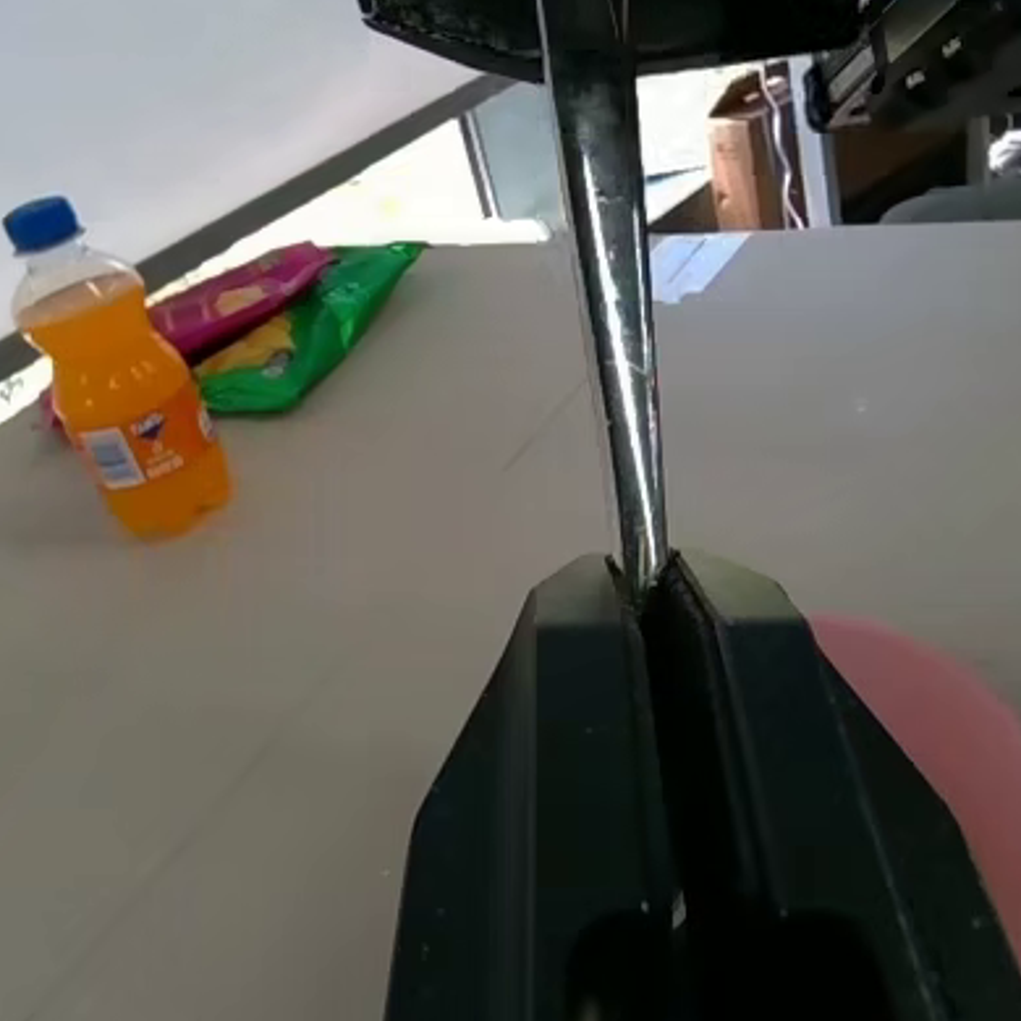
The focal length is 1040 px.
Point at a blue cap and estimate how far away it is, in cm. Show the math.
Position in the image: (40, 223)
Edge pixels: (10, 240), (71, 209)
Span in the image = √((71 - 10)² + (240 - 209)²) = 68 px
Real span ≈ 2.9 cm
Distance = focal length · real span / span in the image = 1040 · 2.9 / 68 = 44.4 cm
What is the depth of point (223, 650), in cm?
41.2
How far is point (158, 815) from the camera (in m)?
0.343
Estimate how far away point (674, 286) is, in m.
0.620
